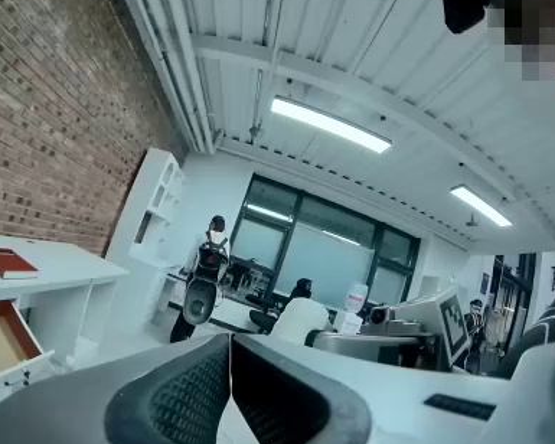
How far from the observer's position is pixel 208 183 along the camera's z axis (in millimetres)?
3464

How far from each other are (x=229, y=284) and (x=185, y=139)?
2588 mm

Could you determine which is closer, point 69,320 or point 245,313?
point 69,320

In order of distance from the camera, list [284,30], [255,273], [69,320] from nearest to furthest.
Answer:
[69,320] < [284,30] < [255,273]

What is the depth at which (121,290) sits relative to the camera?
183.4 cm

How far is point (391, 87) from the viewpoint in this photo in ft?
6.163

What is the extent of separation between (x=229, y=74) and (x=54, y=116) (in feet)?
6.273

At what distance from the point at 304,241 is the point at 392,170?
1880mm

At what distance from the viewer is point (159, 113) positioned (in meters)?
2.160

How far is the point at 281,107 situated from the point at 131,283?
237.4 cm

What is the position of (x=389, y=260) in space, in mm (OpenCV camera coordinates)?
(2326, 760, 4358)

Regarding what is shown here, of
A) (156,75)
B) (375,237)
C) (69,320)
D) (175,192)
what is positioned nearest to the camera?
(69,320)

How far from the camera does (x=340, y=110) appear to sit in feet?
7.802

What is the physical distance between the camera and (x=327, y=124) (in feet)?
6.956

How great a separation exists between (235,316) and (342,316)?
5.690 feet

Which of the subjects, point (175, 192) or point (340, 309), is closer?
point (175, 192)

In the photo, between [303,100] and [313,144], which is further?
[313,144]

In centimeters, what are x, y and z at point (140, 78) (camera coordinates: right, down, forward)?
(-122.4, -139.9, 157.5)

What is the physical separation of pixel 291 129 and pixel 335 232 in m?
2.121

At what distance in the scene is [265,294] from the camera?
12.163ft

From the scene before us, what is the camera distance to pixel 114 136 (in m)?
1.537

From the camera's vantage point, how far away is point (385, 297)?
4200 millimetres

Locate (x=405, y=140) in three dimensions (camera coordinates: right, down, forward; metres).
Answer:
(1.596, -0.982, 2.506)
